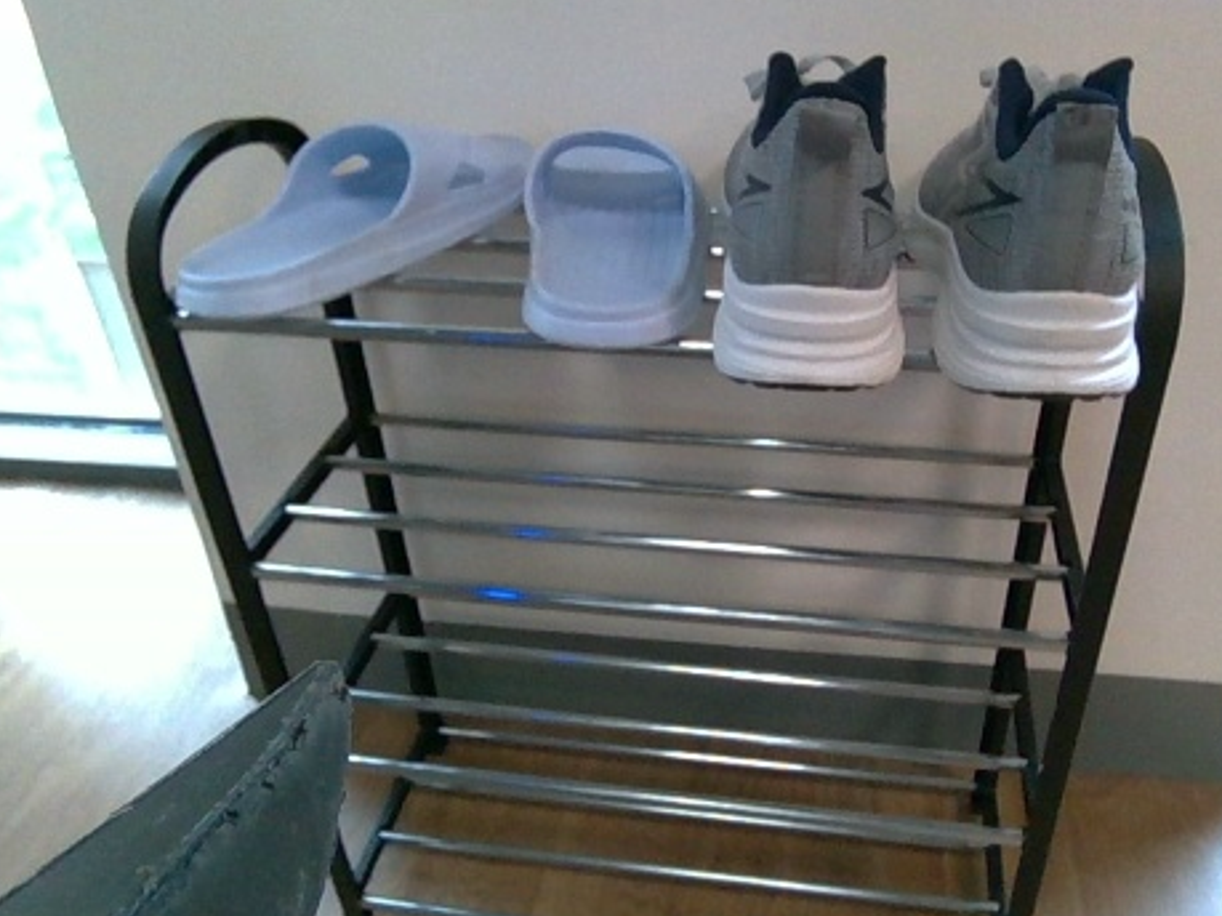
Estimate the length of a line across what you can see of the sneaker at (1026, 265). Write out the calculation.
Actual size ~ 13.3 cm
Opposite edges: (1026, 70), (1026, 392)
Size in pixels = 392 - 70 = 322 px
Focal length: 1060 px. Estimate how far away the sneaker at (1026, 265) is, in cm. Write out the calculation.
Depth = focal length * actual size / size in pixels = 1060 * 13.3 / 322 = 43.8 cm
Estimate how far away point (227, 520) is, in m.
0.61
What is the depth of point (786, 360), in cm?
45.0
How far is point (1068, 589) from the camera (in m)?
0.60
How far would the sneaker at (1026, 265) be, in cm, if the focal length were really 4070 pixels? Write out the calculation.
Depth = focal length * actual size / size in pixels = 4070 * 13.3 / 322 = 168.1 cm
